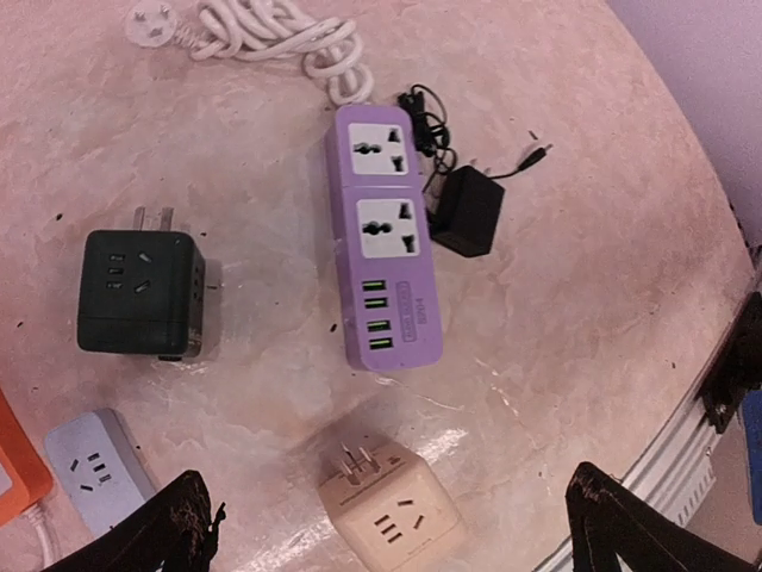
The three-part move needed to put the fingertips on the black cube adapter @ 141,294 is 109 millimeters left, 10 millimeters up and 87 millimeters forward.
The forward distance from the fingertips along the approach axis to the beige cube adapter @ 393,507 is 56 millimeters.
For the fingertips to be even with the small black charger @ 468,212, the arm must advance 186 millimeters.
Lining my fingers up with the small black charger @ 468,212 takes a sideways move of 53 millimeters right.
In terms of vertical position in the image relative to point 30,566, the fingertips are further up.
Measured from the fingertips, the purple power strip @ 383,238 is 158 millimeters away.
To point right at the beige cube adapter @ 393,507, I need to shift 4 millimeters right and 89 millimeters down.
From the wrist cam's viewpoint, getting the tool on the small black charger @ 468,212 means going up.
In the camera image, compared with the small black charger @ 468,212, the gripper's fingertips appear lower.
